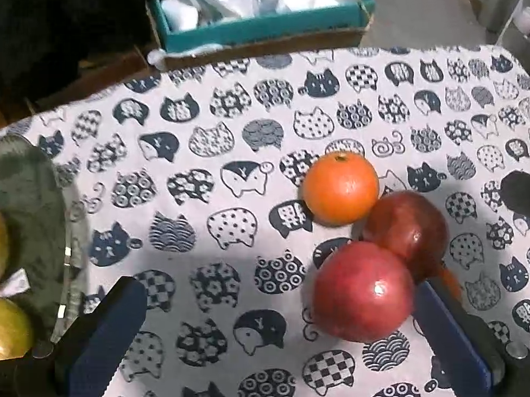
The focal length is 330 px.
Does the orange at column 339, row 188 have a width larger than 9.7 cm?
nope
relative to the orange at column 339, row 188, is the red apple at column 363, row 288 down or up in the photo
down
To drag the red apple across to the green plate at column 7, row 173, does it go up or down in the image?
up
